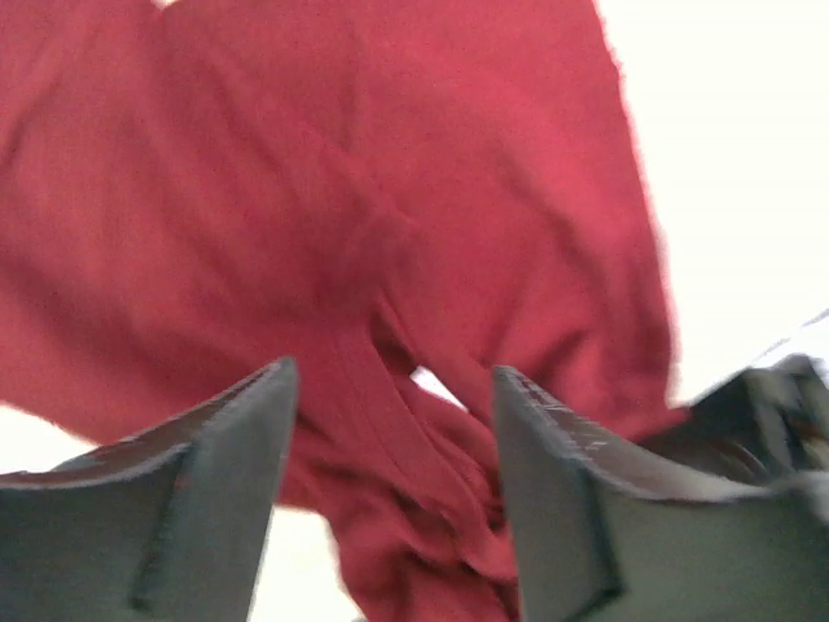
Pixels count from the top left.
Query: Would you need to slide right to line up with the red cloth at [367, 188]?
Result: No
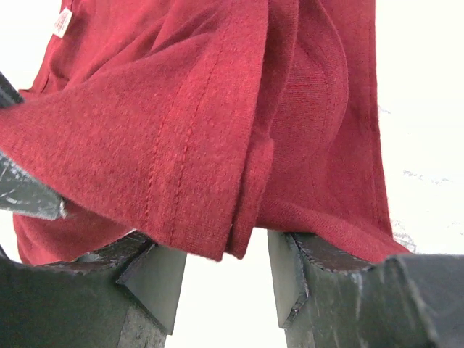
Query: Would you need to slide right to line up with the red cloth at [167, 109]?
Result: No
